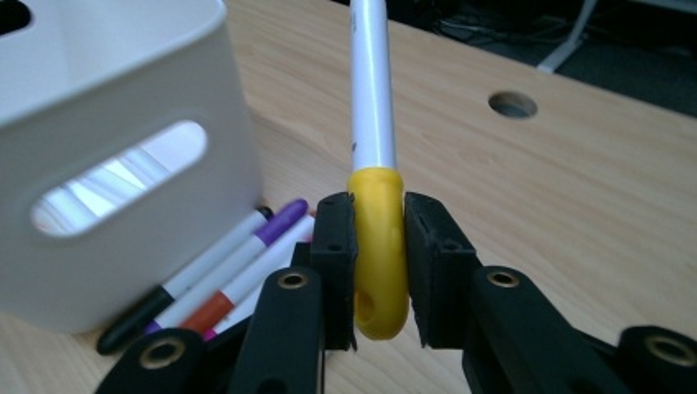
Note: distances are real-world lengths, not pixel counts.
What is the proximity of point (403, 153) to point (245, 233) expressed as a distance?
0.516ft

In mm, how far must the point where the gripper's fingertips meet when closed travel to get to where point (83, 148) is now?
128

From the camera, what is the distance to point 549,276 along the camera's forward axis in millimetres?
246

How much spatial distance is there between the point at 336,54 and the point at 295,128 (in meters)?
0.15

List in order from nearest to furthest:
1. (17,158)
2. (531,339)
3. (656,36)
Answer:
(531,339)
(17,158)
(656,36)

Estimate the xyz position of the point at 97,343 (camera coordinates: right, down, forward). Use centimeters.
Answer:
(-14.6, 8.6, 20.7)

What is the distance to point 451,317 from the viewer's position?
7.3 cm

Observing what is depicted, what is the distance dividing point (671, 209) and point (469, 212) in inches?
6.30

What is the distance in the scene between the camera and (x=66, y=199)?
0.27 m

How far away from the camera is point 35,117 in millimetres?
130

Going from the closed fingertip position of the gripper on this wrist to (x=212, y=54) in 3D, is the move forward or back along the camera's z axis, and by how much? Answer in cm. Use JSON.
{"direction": "forward", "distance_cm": 6.2}

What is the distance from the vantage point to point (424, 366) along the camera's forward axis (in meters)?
0.21

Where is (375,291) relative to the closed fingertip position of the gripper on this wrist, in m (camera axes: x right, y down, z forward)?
(-0.002, 0.016, -0.028)

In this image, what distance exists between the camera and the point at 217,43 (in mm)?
175

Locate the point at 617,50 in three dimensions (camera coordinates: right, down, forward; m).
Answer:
(1.297, -0.708, 1.707)

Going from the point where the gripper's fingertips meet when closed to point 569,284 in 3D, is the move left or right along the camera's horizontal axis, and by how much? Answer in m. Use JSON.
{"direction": "right", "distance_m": 0.142}

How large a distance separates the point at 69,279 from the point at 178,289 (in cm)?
6.1

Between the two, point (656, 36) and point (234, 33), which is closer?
point (234, 33)

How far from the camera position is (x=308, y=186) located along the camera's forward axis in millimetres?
303

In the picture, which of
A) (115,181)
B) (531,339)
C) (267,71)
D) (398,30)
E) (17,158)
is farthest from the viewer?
(398,30)

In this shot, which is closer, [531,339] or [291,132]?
[531,339]

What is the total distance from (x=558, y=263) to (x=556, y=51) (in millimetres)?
1785

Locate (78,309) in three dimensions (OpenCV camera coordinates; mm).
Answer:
(-148, 62, 195)

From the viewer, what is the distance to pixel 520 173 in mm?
309

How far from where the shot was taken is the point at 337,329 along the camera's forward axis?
0.07 meters

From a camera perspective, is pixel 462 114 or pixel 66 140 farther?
pixel 462 114

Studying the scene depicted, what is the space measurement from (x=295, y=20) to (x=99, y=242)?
0.43 meters
